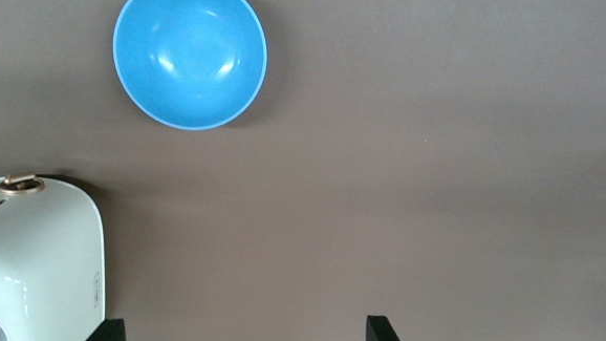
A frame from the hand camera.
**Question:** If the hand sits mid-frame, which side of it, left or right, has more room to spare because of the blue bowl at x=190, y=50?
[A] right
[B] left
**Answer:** A

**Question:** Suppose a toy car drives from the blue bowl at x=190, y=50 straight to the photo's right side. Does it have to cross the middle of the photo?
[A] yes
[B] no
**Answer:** A

